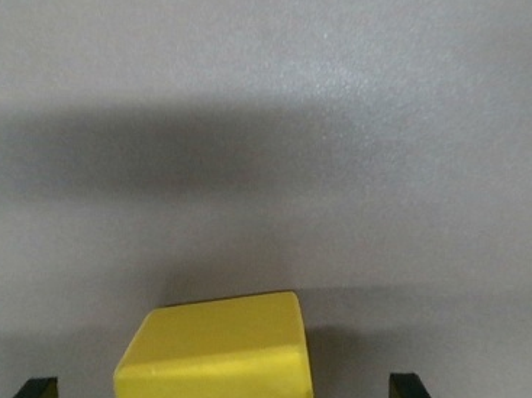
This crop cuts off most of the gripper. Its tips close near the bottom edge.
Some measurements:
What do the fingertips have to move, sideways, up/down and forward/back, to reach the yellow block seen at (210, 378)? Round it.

0 in left, 1 in up, 1 in back

